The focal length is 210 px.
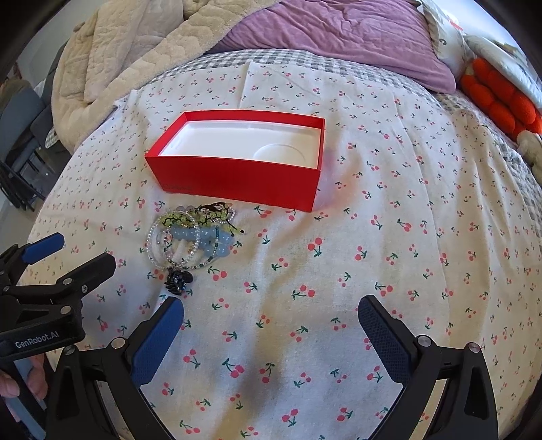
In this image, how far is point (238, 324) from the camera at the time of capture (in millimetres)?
160

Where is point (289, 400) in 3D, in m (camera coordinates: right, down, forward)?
(0.013, 0.125, 0.125)

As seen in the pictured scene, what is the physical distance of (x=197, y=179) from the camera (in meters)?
0.197

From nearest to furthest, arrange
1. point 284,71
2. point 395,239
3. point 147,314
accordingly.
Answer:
point 147,314 < point 395,239 < point 284,71

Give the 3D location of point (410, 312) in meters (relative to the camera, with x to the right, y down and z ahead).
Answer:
(0.127, 0.068, 0.152)

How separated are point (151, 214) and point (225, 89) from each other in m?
0.278

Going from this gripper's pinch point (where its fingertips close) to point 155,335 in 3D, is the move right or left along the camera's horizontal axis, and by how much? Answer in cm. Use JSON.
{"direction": "left", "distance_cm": 5.1}

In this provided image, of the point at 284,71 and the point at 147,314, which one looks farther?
the point at 284,71

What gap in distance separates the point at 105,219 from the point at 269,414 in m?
0.287

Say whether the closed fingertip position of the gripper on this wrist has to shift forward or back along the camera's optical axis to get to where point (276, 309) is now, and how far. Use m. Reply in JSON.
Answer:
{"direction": "forward", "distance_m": 0.035}

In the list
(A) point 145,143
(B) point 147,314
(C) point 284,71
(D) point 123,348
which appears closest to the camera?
(D) point 123,348

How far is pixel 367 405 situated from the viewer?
0.118 m

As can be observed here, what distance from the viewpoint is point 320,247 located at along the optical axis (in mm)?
185

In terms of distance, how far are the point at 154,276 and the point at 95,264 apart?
81 mm

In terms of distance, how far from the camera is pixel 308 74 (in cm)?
30.1

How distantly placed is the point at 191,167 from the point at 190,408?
220 millimetres

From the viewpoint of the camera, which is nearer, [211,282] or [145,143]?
[211,282]

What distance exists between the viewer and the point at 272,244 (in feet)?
0.622

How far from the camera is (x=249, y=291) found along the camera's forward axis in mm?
173

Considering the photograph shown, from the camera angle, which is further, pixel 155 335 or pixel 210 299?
pixel 210 299

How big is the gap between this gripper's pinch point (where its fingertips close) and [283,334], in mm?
47

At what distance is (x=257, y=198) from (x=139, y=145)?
0.792 feet

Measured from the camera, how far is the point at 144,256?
0.191 meters

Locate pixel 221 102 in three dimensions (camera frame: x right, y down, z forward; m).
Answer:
(-0.090, -0.241, 0.306)

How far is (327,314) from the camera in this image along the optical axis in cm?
15.7

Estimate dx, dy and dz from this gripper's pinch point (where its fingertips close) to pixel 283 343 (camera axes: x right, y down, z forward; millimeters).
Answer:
(8, 46, 19)

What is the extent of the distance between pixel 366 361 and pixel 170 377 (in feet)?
0.541
